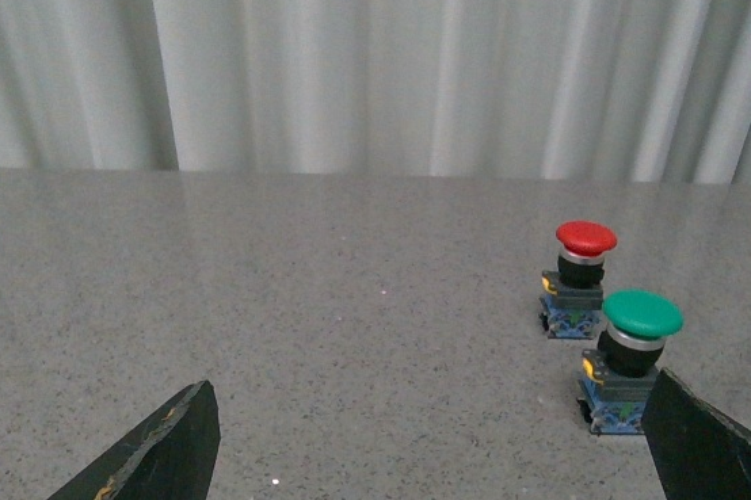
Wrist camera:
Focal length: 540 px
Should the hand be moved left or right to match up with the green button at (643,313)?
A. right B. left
A
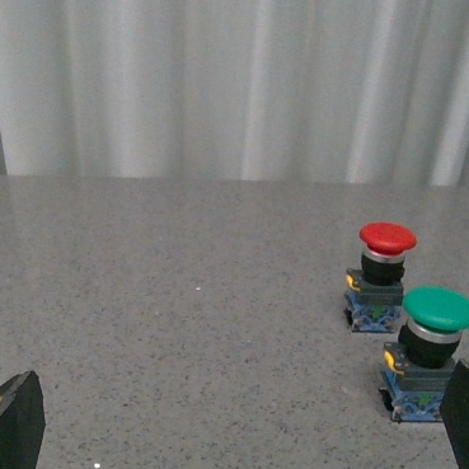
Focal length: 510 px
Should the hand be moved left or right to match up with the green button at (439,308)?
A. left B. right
B
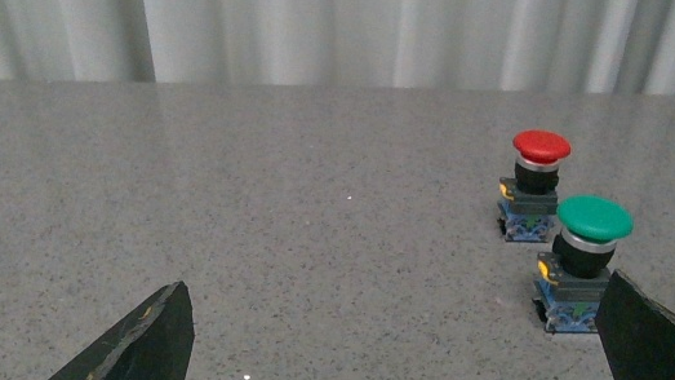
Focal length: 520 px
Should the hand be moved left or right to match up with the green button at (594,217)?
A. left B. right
B
